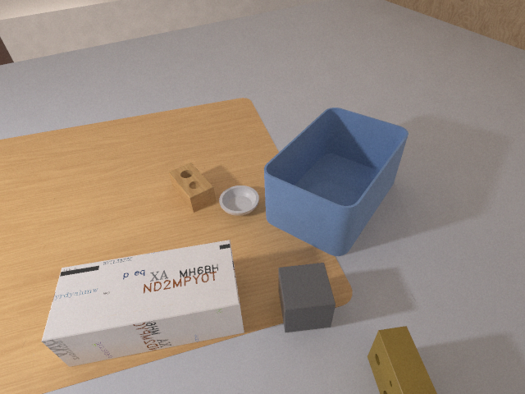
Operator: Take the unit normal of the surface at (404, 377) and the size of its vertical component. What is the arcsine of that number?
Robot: 90 deg.
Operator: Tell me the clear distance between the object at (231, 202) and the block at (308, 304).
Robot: 11 cm.
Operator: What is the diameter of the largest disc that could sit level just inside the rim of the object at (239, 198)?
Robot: 4 cm.
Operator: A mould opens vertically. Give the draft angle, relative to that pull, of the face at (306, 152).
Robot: 0 deg.
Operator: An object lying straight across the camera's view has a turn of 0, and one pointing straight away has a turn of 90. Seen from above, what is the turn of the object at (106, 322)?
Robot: 10 deg.
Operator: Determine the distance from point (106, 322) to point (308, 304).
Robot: 17 cm.
